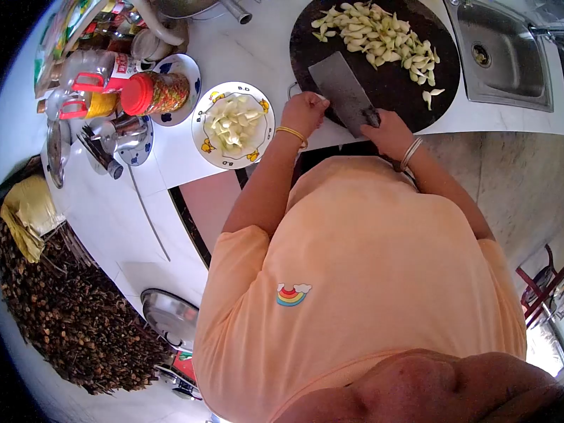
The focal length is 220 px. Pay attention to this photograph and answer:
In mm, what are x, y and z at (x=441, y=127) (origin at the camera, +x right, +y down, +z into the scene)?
(349, -192, 360)

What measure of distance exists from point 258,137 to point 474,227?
479 mm

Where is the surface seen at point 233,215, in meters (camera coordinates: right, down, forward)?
(-0.083, 0.007, 0.366)

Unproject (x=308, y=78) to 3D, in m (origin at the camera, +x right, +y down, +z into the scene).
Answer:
(0.045, -0.263, 0.368)

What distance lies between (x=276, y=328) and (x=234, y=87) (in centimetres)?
46.1

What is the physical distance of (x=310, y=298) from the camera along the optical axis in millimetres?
181

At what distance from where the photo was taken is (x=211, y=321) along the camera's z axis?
0.663ft

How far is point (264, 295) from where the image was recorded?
0.20 meters

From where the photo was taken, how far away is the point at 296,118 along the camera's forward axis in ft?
1.17

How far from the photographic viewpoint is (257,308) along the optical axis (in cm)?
19.0

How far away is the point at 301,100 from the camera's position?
0.36 meters

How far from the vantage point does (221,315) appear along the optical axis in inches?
7.96

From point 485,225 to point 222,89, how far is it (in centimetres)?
60.1

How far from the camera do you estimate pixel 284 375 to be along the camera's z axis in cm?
14.2

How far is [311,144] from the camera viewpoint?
445 millimetres

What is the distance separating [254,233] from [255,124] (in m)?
0.26
